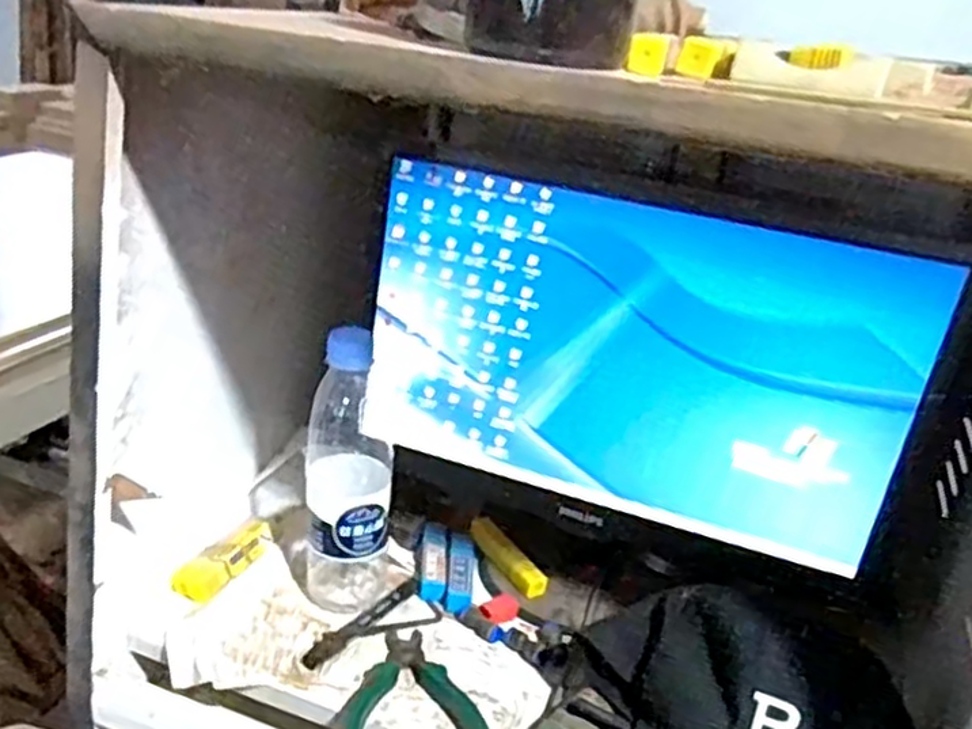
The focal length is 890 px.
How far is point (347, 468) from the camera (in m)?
0.641
